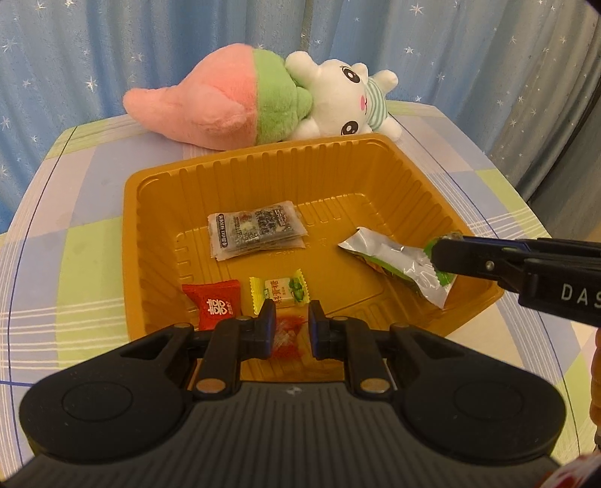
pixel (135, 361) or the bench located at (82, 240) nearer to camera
Closer: pixel (135, 361)
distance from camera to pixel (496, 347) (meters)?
It's 0.220 m away.
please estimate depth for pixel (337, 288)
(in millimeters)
243 mm.
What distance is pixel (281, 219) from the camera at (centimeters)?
I'd estimate 25.5 cm.
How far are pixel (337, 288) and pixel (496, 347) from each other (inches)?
I get 7.4 in.
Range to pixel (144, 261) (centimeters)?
It's about 17.6 cm away.
